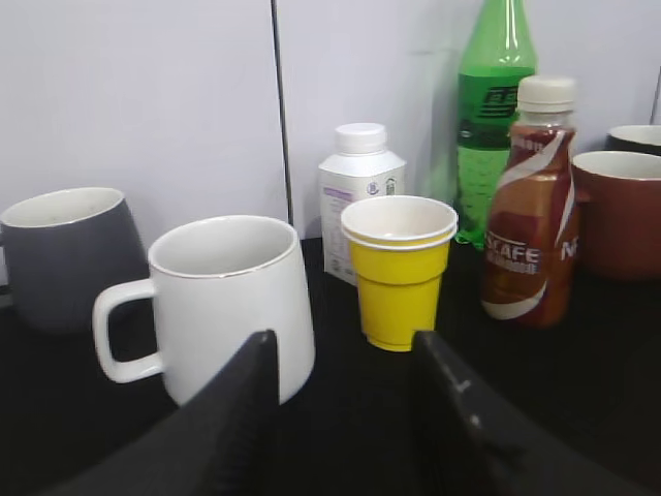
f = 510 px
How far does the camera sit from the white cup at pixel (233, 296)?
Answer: Maybe 246 mm.
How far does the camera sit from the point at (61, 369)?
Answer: Maybe 310 mm.
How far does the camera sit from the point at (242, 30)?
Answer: Maybe 398 mm.
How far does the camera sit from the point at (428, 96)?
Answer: Maybe 464 mm.
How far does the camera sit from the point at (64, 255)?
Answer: Maybe 323 mm.
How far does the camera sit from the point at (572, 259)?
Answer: Maybe 318 mm.
